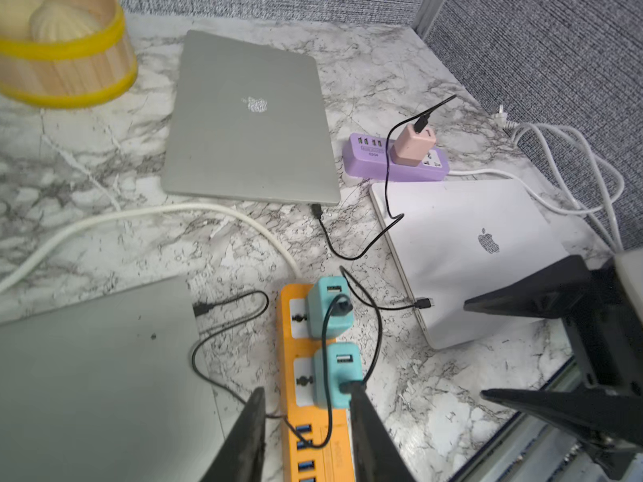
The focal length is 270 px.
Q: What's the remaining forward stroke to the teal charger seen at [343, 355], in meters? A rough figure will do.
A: 0.08
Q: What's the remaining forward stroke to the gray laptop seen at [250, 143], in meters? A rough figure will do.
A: 0.30
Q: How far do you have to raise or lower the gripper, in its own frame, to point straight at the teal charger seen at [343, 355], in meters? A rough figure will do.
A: 0.06 down
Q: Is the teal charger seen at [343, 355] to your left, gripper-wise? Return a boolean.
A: false
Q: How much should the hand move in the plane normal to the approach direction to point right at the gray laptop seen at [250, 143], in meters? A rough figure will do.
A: 0.07 to the left, 0.04 up
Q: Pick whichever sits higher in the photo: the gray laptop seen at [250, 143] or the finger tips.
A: the gray laptop seen at [250, 143]
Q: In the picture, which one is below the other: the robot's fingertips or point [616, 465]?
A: point [616, 465]
